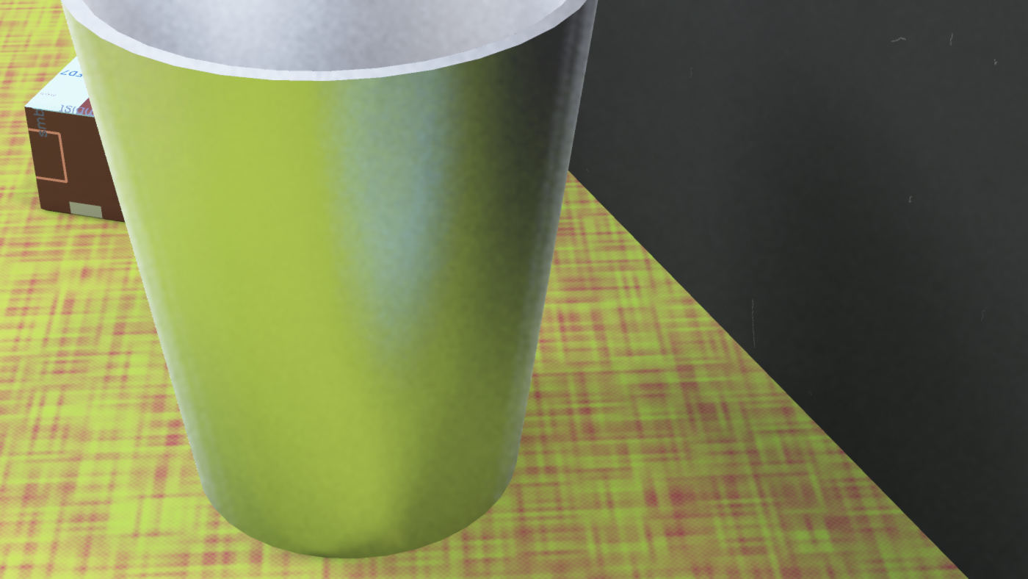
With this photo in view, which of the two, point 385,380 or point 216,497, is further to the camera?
point 216,497

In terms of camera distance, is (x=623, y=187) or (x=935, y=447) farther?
(x=623, y=187)

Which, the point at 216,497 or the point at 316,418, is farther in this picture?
the point at 216,497

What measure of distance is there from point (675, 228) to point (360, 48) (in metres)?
0.09

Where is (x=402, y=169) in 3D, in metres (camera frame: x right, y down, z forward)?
(-0.017, -0.018, 0.272)

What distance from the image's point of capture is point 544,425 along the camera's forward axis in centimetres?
36.0

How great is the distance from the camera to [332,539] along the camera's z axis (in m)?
0.32

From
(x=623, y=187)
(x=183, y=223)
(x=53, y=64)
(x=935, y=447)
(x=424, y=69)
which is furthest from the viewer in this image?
(x=53, y=64)

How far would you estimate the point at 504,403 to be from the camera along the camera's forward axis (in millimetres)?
322

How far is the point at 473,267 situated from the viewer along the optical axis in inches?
11.49

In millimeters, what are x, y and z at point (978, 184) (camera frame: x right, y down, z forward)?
(75, -17, 294)

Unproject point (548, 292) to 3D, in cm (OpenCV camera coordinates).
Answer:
(0.8, 0.1, 39.9)

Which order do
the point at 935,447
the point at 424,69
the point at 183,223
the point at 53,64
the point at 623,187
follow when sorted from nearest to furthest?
the point at 424,69
the point at 183,223
the point at 935,447
the point at 623,187
the point at 53,64

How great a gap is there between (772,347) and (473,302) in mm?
94

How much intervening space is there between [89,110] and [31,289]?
4.3cm

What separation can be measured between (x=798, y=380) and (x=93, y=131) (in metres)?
0.17

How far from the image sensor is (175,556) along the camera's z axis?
0.33m

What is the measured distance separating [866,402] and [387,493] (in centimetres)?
9.3

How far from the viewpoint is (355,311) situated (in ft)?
0.94

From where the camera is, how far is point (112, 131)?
0.28 m

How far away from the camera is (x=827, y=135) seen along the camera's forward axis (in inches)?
13.08

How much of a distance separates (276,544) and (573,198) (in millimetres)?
137

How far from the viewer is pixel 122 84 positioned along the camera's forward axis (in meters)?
0.27
